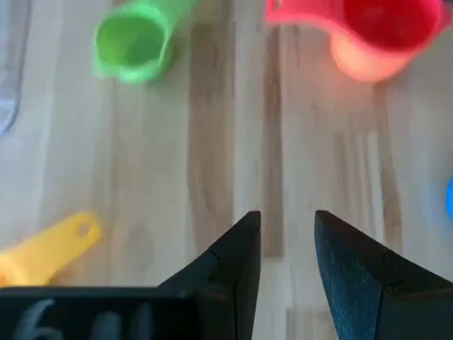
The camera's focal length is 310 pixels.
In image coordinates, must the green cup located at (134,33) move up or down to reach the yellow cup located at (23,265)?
Down.

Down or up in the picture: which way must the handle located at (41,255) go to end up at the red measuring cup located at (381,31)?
Up.

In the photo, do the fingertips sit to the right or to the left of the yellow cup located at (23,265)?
Right.

